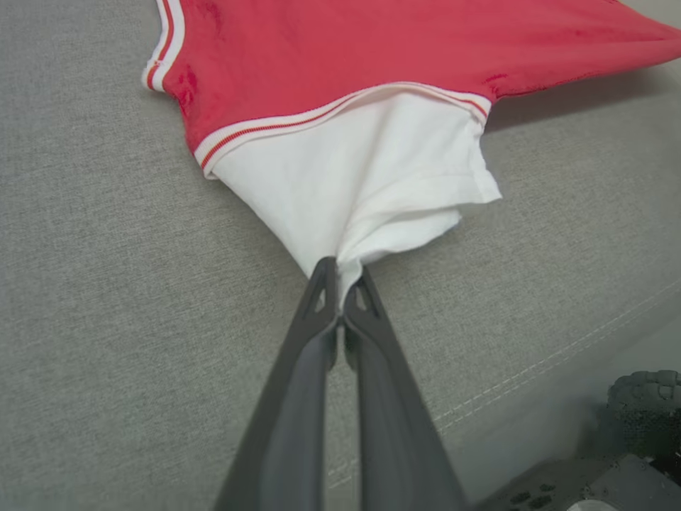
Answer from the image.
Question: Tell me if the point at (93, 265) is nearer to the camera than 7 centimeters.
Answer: No

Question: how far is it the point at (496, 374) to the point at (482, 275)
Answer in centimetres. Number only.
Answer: 5.4

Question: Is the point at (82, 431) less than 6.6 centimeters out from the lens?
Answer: No

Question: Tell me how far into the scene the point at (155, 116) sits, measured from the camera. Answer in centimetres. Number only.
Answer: 19.4

